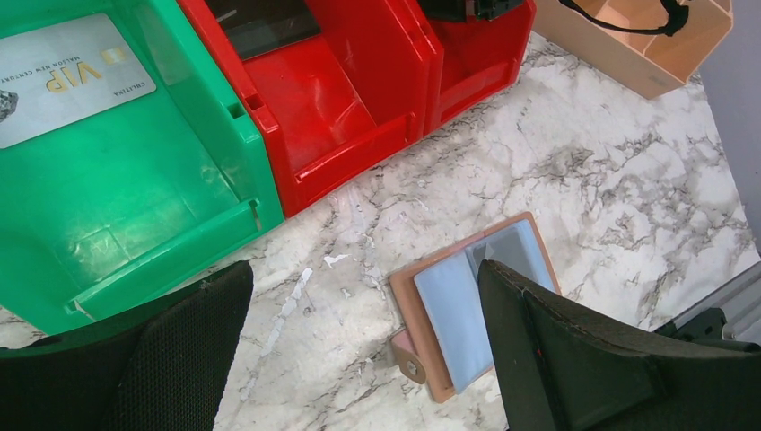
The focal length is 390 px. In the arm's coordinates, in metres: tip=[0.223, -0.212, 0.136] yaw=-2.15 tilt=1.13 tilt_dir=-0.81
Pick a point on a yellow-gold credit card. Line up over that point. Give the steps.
Yellow-gold credit card: at (72, 71)
Going straight down, the gripper lands at: (290, 283)
Gap right in the image: about -0.133 m
Gap up in the image: about 0.119 m
Image right, in the arm's axes = (cos(yaw), sin(yaw)) = (cos(-2.15), sin(-2.15)) = (-0.547, -0.837)
Image up, in the arm's axes = (-sin(yaw), cos(yaw)) = (0.837, -0.547)
Move = gap right * image right + gap up * image up = -0.133 * (-0.547, -0.837) + 0.119 * (0.837, -0.547) = (0.172, 0.046) m
Target = tip + move = (0.223, -0.212) + (0.172, 0.046) = (0.395, -0.166) m
Distance to move = sqrt(0.172^2 + 0.046^2) = 0.178 m
Lined up before moving (within 0.02 m)? 0.178 >= 0.02, so no
